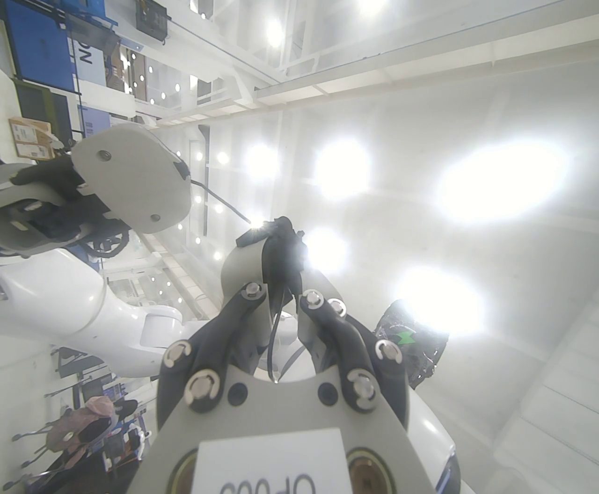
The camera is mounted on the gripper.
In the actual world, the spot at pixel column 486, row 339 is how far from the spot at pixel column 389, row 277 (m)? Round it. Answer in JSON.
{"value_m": 1.8}

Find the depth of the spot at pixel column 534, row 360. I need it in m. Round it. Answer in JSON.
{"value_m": 3.4}

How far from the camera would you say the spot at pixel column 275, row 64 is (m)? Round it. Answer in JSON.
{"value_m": 4.8}

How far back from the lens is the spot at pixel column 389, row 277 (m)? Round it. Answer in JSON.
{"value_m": 4.4}

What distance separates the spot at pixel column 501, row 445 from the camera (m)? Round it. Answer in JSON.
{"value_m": 3.7}

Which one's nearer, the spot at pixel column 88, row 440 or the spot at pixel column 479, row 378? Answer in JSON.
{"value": "spot at pixel column 88, row 440"}

